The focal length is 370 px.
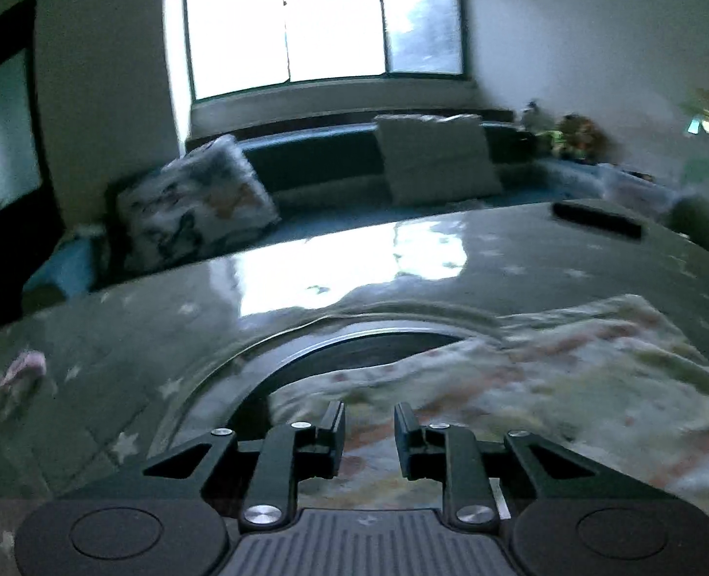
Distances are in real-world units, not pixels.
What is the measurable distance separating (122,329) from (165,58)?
171.7 centimetres

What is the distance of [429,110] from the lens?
7.450 ft

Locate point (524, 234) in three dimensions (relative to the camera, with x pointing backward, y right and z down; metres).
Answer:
(-0.438, 0.220, -0.074)

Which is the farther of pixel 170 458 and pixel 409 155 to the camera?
pixel 409 155

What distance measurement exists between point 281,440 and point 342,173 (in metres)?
1.742

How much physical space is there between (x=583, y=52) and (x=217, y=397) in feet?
7.384

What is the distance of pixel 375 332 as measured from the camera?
285mm

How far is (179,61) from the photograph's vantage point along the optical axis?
168.0 centimetres

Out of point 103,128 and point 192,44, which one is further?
point 192,44

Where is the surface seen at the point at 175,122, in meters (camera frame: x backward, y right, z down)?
(-1.526, -0.892, -0.841)

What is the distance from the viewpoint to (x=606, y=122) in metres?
1.433

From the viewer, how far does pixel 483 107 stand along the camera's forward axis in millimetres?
2424

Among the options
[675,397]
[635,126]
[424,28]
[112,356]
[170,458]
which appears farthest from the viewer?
[424,28]

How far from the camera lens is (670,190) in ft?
3.266

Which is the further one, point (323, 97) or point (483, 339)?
point (323, 97)

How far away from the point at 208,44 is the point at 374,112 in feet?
4.171

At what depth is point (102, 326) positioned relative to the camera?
33.4cm

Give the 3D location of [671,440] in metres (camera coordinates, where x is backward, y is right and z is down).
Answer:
(-0.144, 0.194, 0.088)

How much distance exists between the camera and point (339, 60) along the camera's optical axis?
2240mm

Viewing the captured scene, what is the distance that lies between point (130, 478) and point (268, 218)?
149.4 centimetres

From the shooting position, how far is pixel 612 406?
180 millimetres

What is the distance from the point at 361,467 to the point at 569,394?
0.139 m

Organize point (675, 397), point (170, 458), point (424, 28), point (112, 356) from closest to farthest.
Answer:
point (170, 458), point (675, 397), point (112, 356), point (424, 28)
